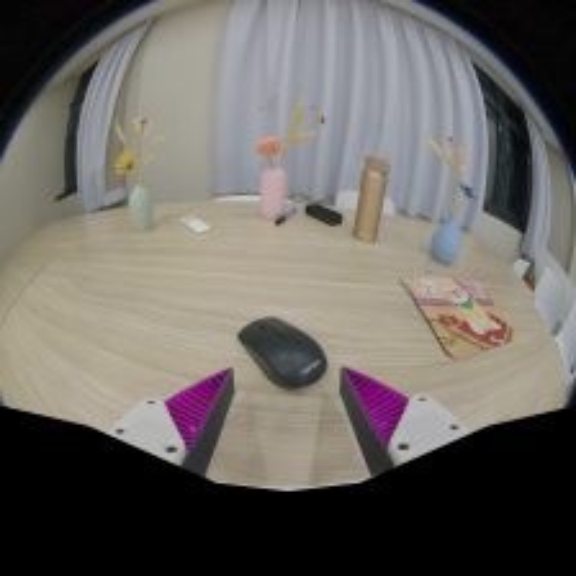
* **the mouse at (289,356)_width (centimeters):** 5.6
* **the mouse at (289,356) depth from viewpoint (centimeters):** 21.0
